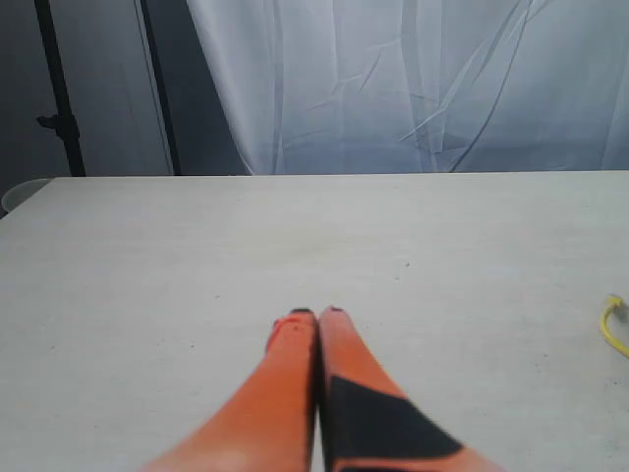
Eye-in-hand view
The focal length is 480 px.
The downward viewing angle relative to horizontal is 31°.
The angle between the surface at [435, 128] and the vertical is 1°.
